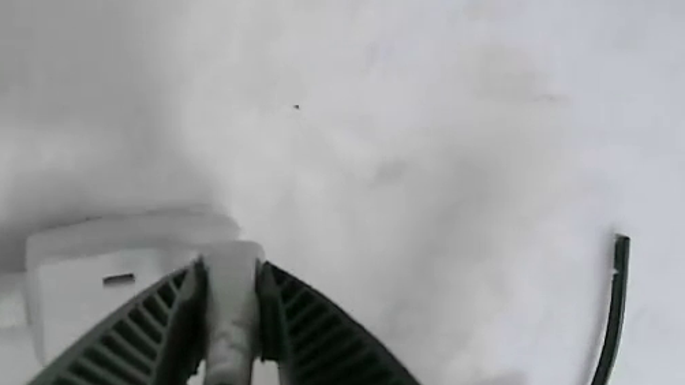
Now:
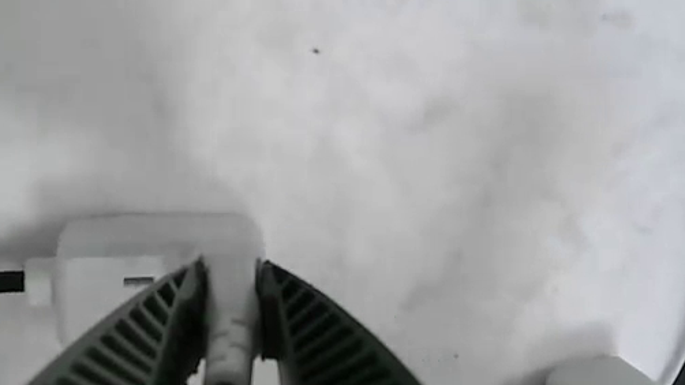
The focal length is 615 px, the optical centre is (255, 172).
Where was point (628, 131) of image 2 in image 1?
[551, 200]
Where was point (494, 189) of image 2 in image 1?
[437, 244]
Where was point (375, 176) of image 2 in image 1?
[335, 227]
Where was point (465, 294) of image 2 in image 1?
[404, 341]
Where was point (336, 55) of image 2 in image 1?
[311, 111]
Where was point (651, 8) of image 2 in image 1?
[578, 94]
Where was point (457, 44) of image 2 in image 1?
[417, 111]
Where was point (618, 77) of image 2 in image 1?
[547, 151]
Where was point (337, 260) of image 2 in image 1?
hidden
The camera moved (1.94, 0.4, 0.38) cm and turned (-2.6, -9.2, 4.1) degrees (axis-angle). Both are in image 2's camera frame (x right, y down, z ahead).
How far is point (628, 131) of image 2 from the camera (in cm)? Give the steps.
Same point in image 1: (551, 200)
Lens distortion: small
With the camera's turn undone = (551, 200) rotated by (2.6, 9.2, -4.1) degrees = (684, 146)
Shift in x = 684 - 628 = 56 px
Pixels from centre = 684 - 255 = 429 px
Depth = (focal length * move right - pixels from centre * move ahead) / shift = (615 * 1.94 - 429 * 0.38) / 56 = (1193.1 - 163.02) / 56 = 1030.08 / 56 = 18.4 cm
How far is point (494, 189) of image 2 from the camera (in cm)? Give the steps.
Same point in image 1: (437, 244)
Lens distortion: small
With the camera's turn undone = (437, 244) rotated by (2.6, 9.2, -4.1) degrees = (554, 202)
Shift in x = 554 - 494 = 60 px
Pixels from centre = 554 - 255 = 299 px
Depth = (focal length * move right - pixels from centre * move ahead) / shift = (615 * 1.94 - 299 * 0.38) / 60 = (1193.1 - 113.62) / 60 = 1079.48 / 60 = 18.0 cm
